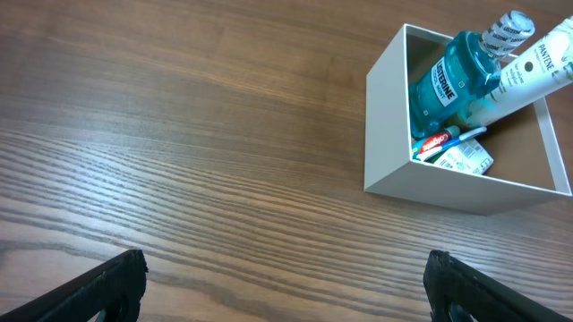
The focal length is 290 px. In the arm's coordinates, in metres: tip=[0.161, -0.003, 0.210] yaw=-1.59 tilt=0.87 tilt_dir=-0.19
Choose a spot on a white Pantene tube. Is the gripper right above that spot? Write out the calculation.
White Pantene tube: pixel (538, 72)
Where the gripper would land: (242, 276)
Gap right in the picture ≈ 0.294 m
Gap up in the picture ≈ 0.205 m
Picture right, in the arm's axes = (cos(yaw), sin(yaw)) = (cos(-1.59), sin(-1.59)) = (-0.019, -1.000)
Picture up, in the arm's axes = (-sin(yaw), cos(yaw)) = (1.000, -0.019)
Move = gap right × picture right + gap up × picture up = 0.294 × (-0.019, -1.000) + 0.205 × (1.000, -0.019) = (0.199, -0.298) m
Target = tip + move = (0.161, -0.003) + (0.199, -0.298) = (0.360, -0.301) m
Length of the move = √(0.199² + (-0.298)²) = 0.358 m
Lined up (within 0.02 m)? 0.358 ≥ 0.02, so no
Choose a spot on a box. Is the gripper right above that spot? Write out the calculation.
Box: pixel (524, 156)
Where the gripper would land: (242, 276)
Gap right in the picture ≈ 0.329 m
Gap up in the picture ≈ 0.139 m
Picture right, in the arm's axes = (cos(yaw), sin(yaw)) = (cos(-1.59), sin(-1.59)) = (-0.019, -1.000)
Picture up, in the arm's axes = (-sin(yaw), cos(yaw)) = (1.000, -0.019)
Move = gap right × picture right + gap up × picture up = 0.329 × (-0.019, -1.000) + 0.139 × (1.000, -0.019) = (0.133, -0.332) m
Target = tip + move = (0.161, -0.003) + (0.133, -0.332) = (0.294, -0.335) m
Length of the move = √(0.133² + (-0.332)²) = 0.358 m
Lined up (within 0.02 m)? 0.358 ≥ 0.02, so no
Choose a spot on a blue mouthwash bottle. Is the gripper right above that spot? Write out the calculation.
Blue mouthwash bottle: pixel (460, 80)
Where the gripper would land: (242, 276)
Gap right in the picture ≈ 0.213 m
Gap up in the picture ≈ 0.198 m
Picture right, in the arm's axes = (cos(yaw), sin(yaw)) = (cos(-1.59), sin(-1.59)) = (-0.019, -1.000)
Picture up, in the arm's axes = (-sin(yaw), cos(yaw)) = (1.000, -0.019)
Move = gap right × picture right + gap up × picture up = 0.213 × (-0.019, -1.000) + 0.198 × (1.000, -0.019) = (0.194, -0.217) m
Target = tip + move = (0.161, -0.003) + (0.194, -0.217) = (0.355, -0.220) m
Length of the move = √(0.194² + (-0.217)²) = 0.291 m
Lined up (within 0.02 m)? 0.291 ≥ 0.02, so no
